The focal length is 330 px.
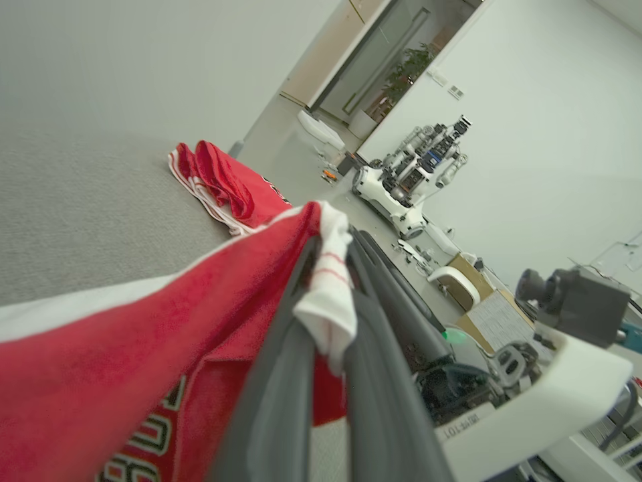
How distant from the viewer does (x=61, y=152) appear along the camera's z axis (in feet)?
1.06

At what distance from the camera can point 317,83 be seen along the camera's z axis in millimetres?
3766

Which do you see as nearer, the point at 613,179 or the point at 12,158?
the point at 12,158

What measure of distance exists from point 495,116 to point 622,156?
3.802 ft

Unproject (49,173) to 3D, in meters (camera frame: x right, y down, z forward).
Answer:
(-0.251, -0.062, 0.290)

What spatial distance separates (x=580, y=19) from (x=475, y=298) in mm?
2877

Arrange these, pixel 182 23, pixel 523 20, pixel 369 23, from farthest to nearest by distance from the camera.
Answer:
pixel 369 23, pixel 523 20, pixel 182 23

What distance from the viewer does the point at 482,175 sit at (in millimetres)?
3394

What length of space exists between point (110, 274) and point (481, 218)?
3694mm

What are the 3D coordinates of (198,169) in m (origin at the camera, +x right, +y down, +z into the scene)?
(-0.163, -0.096, 0.429)

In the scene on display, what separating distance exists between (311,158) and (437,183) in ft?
3.34

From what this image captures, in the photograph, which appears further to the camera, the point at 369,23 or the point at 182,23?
the point at 369,23

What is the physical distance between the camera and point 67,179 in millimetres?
300

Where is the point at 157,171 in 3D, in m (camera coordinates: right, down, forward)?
(-0.210, -0.090, 0.412)

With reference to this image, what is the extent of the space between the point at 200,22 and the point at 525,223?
348.4 centimetres

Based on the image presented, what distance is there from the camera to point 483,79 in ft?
10.86

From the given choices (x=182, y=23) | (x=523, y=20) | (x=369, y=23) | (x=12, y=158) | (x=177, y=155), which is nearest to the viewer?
(x=12, y=158)

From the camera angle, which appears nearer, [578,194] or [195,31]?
[195,31]

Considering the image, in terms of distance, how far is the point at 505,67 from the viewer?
3206 millimetres

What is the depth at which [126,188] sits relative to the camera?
0.35 metres

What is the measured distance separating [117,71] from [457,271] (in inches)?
89.38

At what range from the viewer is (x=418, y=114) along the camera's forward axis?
3.67m

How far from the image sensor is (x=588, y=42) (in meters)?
2.86
